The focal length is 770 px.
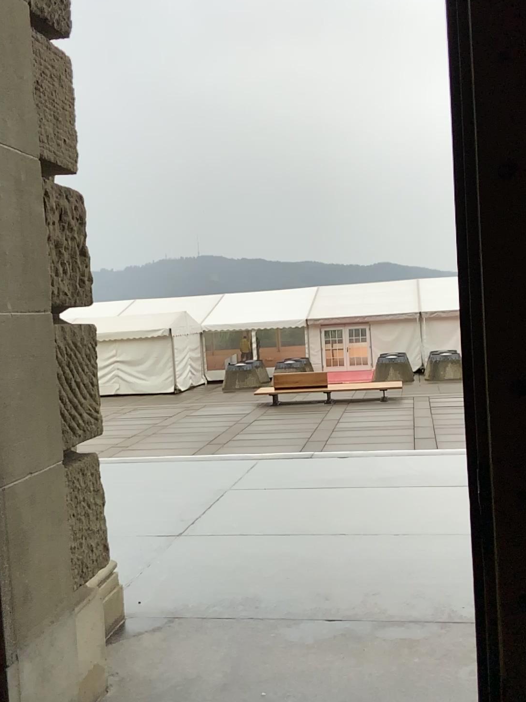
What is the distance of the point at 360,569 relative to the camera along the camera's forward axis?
407 cm

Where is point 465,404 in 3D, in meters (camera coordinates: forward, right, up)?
(1.96, 0.51, -0.13)

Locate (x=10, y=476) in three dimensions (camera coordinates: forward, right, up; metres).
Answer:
(2.27, -0.74, -0.37)

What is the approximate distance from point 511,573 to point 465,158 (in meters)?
1.02

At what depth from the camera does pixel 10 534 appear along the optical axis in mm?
2250

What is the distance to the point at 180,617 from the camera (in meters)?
3.69

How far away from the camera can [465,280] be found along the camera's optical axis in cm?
191

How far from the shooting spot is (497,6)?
1.82 m

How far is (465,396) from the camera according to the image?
194cm

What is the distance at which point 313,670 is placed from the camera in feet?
9.92

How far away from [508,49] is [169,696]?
245 cm

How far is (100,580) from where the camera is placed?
316 centimetres

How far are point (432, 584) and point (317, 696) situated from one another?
114cm

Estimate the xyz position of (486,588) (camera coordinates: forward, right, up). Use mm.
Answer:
(1916, 557, -590)

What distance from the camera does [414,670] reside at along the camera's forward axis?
9.73 feet

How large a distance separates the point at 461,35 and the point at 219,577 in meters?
3.10

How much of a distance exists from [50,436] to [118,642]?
130 centimetres
